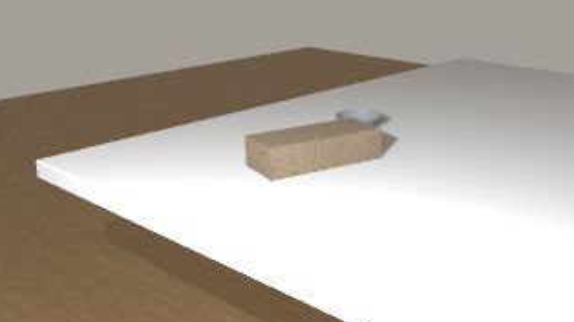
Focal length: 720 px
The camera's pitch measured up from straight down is 72 deg.
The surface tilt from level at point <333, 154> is 90 deg.
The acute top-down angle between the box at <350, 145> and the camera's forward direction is 62 deg.
